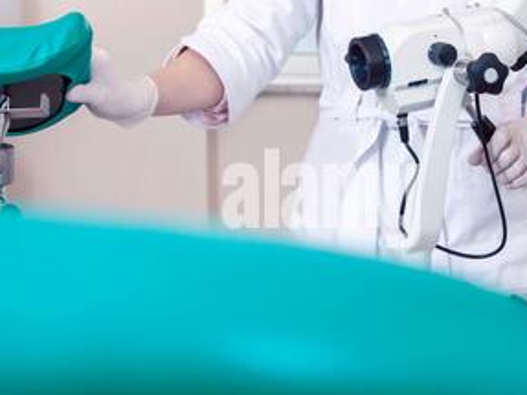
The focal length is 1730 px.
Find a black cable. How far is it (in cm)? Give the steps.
Location: (493, 179)
Endpoints: (404, 118), (485, 258)
Apparent span = √((485 − 404)² + (258 − 118)²) = 162 px
Actual span ≈ 21.8 cm
Depth = focal length × actual span ÷ apparent span = 1730 × 21.8 ÷ 162 = 232.8 cm
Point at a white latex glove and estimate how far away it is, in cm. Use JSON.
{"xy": [520, 151], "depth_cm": 235.8}
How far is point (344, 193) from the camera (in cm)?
265.4
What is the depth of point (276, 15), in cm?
270.8
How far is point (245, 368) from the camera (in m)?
1.20
